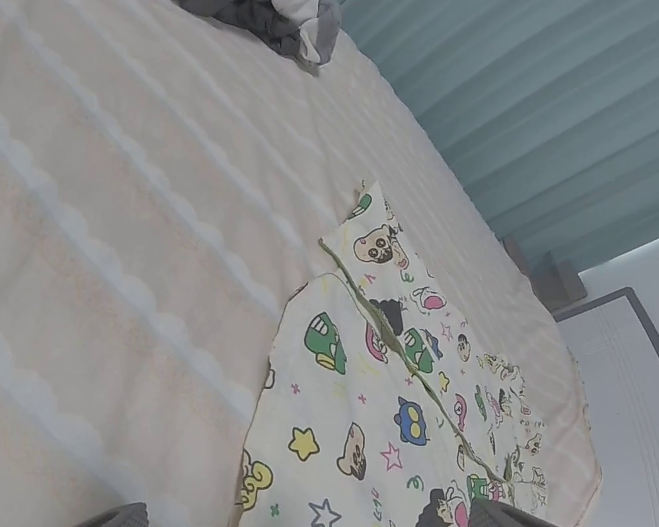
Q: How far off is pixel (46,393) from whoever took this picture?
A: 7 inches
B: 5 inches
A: B: 5 inches
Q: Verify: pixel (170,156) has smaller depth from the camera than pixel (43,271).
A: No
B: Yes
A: A: No
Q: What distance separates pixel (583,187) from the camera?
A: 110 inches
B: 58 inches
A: B: 58 inches
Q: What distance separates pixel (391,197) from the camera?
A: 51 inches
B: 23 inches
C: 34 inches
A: B: 23 inches
